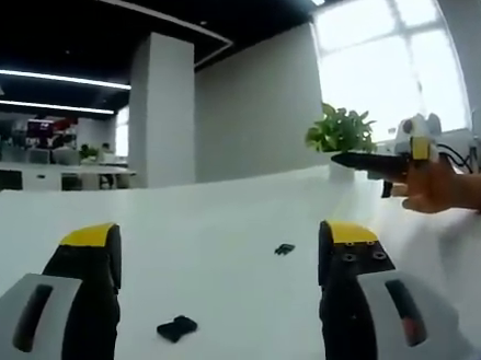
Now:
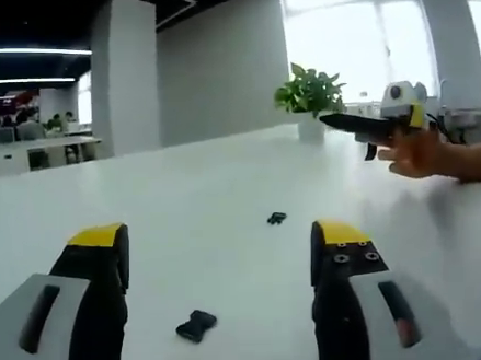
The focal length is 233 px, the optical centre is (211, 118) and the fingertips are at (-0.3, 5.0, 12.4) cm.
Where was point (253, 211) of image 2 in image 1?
[263, 242]
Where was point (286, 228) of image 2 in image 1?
[291, 258]
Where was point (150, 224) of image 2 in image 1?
[162, 245]
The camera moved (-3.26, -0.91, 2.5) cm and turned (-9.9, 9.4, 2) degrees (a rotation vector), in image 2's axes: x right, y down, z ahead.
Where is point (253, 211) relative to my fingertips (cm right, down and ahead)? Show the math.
In image 1: (263, 242)
Lens distortion: too large to triangulate
Depth ≈ 32.7 cm
Right of the camera ≈ 6.3 cm
Down from the camera ≈ 14.1 cm
Offset = (right, down, depth) - fingertips = (6.3, 14.1, 32.7) - (-0.3, 5.0, 12.4) = (6.6, 9.1, 20.3) cm
Between the fingers? no
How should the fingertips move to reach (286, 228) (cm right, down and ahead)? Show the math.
In image 1: (291, 258)
Lens distortion: too large to triangulate
Depth ≈ 26.3 cm
Right of the camera ≈ 9.5 cm
Down from the camera ≈ 14.1 cm
Offset = (right, down, depth) - fingertips = (9.5, 14.1, 26.3) - (-0.3, 5.0, 12.4) = (9.8, 9.1, 13.9) cm
Between the fingers? no
